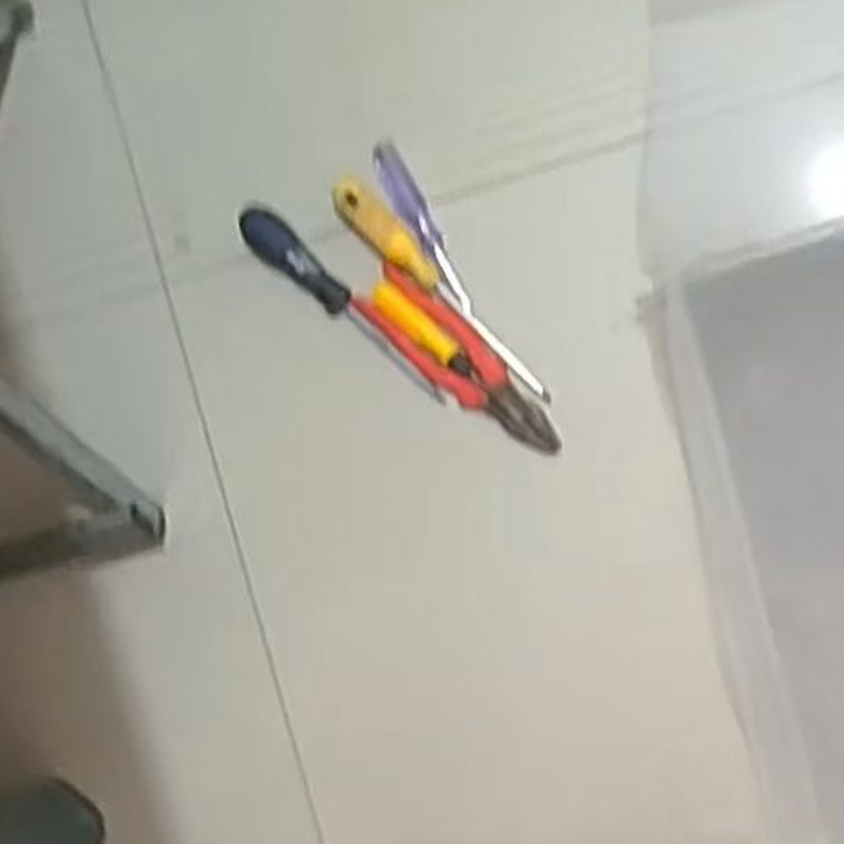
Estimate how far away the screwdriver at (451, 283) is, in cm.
88.8
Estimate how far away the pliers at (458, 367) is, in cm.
89.0
